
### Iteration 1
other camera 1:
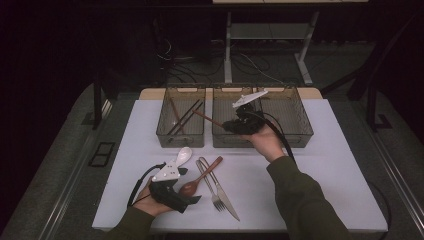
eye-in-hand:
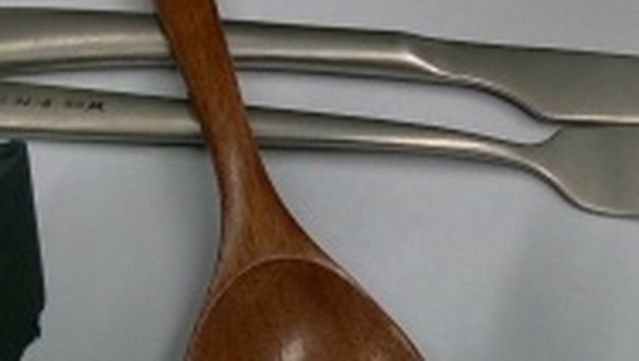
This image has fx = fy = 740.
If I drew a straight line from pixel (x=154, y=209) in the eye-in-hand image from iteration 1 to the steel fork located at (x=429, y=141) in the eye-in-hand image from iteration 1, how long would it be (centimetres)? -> ~5.8 centimeters

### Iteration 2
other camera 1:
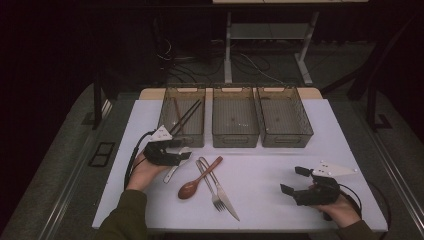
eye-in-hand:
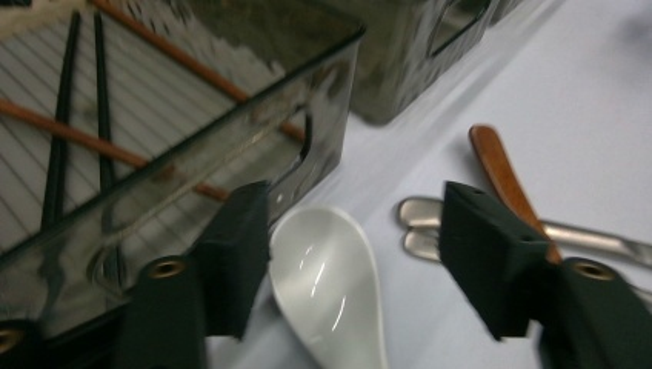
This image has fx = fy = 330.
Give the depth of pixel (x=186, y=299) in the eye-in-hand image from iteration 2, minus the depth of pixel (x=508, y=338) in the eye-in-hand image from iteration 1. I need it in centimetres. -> -8.0 centimeters
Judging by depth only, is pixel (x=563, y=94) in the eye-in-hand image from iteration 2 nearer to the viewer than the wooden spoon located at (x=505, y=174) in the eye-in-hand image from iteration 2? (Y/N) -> N
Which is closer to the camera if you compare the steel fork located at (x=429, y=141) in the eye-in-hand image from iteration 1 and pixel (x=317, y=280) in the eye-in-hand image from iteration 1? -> Pixel (x=317, y=280) in the eye-in-hand image from iteration 1
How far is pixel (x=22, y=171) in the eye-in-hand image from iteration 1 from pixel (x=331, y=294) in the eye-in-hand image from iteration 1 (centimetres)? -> ~6.0 centimeters
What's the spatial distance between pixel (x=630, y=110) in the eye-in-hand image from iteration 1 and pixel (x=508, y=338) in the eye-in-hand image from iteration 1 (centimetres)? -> ~6.5 centimeters
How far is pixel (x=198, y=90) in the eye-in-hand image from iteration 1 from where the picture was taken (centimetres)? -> ~14.7 centimeters
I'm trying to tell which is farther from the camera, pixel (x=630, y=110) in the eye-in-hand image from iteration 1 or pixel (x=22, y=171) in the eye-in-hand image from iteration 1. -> Pixel (x=630, y=110) in the eye-in-hand image from iteration 1
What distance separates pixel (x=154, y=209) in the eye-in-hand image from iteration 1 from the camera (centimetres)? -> ~14.7 centimeters
